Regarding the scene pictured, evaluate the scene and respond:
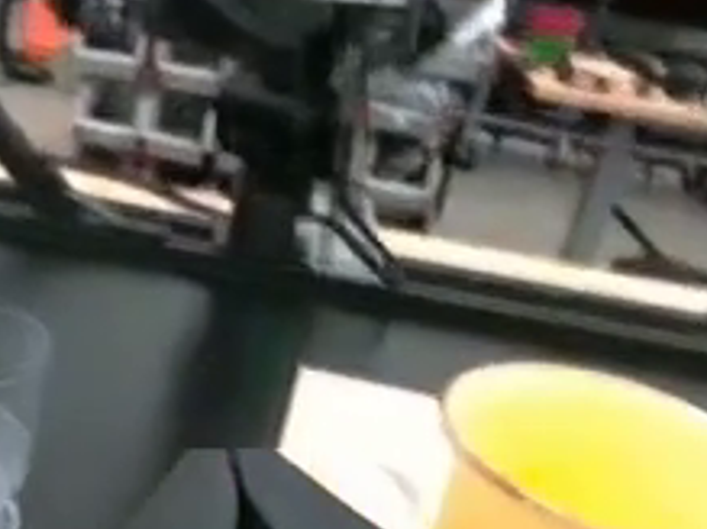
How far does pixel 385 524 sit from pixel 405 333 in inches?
11.97

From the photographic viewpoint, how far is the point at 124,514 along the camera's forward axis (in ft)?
1.432

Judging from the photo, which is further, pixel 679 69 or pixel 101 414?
pixel 679 69

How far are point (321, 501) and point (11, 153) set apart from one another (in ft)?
2.113

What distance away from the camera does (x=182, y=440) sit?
50.6 centimetres

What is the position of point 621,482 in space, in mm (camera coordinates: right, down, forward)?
(69, 58, 297)

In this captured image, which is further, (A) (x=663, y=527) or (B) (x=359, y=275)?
(B) (x=359, y=275)

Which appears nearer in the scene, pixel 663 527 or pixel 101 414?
pixel 663 527

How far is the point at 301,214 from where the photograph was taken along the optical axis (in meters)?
0.717

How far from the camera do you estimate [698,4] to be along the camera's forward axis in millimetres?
4213

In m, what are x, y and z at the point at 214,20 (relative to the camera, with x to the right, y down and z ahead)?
(-0.065, -0.112, 0.482)

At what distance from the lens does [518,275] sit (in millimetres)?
850

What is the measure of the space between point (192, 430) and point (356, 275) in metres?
0.248

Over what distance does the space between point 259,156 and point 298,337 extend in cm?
12.7

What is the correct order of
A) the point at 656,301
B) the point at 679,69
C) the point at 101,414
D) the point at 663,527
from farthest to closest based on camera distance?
the point at 679,69 → the point at 656,301 → the point at 101,414 → the point at 663,527

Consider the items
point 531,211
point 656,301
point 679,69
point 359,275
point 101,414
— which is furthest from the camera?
point 531,211

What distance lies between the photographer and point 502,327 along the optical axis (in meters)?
0.745

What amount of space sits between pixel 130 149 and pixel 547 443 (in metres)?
2.133

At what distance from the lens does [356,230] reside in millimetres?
748

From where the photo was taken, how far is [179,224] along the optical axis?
2.442ft

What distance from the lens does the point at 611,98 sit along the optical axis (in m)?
2.482

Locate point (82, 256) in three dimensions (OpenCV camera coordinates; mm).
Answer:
(-186, -6, 700)

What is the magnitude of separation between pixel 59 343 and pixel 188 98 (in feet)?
6.026
